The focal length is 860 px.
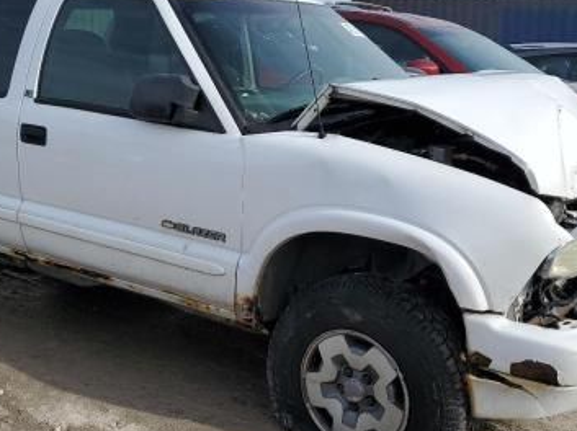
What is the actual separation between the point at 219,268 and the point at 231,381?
831 millimetres

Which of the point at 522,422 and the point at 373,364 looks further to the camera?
the point at 522,422

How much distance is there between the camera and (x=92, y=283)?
4177 millimetres

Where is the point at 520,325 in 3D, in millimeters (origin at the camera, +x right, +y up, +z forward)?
(769, -366, 2861)

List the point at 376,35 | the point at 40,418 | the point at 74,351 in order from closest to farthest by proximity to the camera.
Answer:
1. the point at 40,418
2. the point at 74,351
3. the point at 376,35

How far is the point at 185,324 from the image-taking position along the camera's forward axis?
4.78m

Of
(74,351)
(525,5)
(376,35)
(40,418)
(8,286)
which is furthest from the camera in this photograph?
(525,5)

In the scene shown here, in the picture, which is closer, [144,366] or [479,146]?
[479,146]

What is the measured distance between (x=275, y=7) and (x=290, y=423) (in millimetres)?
1992

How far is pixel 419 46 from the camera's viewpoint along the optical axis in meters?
6.75

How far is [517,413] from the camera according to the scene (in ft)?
9.73

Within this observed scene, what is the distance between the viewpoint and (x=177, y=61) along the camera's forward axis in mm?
3611

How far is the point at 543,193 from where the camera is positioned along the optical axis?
2998 mm

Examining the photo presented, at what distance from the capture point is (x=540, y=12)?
1888 centimetres

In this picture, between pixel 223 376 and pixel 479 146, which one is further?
pixel 223 376

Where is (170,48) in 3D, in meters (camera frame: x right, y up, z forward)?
(-0.50, 0.72, 3.65)

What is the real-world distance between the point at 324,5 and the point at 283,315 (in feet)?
6.67

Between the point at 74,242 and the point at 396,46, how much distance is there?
3715 millimetres

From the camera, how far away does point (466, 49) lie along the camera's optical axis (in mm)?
6851

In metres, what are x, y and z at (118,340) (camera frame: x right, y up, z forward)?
(-0.90, -0.66, 4.51)

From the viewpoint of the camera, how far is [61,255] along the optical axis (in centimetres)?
406

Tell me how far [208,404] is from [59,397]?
2.18ft

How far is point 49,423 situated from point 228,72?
164cm
